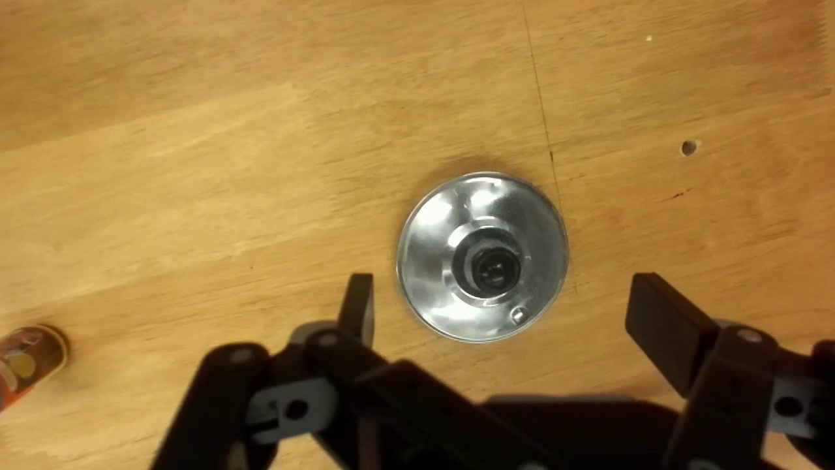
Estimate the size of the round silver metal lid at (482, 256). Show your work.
True size ≈ 9.0 cm
Opposite edges: (450, 337), (514, 177)
Size in pixels = √((514 − 450)² + (337 − 177)²) = 172 px
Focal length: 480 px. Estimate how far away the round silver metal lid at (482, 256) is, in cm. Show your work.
Distance from the camera = focal length × true size / size in pixels = 480 × 9.0 / 172 = 25.1 cm
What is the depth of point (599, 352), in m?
0.282
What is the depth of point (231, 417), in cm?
8.6
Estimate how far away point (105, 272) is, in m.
0.242
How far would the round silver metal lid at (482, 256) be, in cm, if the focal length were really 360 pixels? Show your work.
Distance from the camera = focal length × true size / size in pixels = 360 × 9.0 / 172 = 18.8 cm
